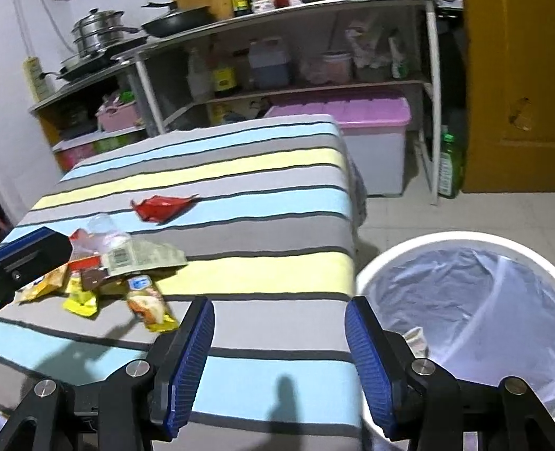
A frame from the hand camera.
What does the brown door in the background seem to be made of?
Wood
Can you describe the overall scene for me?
A table with a striped cloth has a small group of colourful packets and wrappers on its left side, and a round white bin stands to its right. Behind the table are metal-framed shelves holding cookware, bottles and containers. Dark gripper fingers reach in from the bottom and left edges.
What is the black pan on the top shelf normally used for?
Cooking or frying food
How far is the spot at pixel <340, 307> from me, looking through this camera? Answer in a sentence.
The picture puts the spot at pixel <340, 307> at a depth of 22.9 cm.
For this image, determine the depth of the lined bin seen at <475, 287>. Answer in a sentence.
From where the picture was taken, the lined bin seen at <475, 287> is about 32.1 cm away.
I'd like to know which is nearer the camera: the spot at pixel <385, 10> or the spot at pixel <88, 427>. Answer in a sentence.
Weighing the spot at pixel <385, 10> against the spot at pixel <88, 427> for camera distance, the nearer is the spot at pixel <88, 427>.
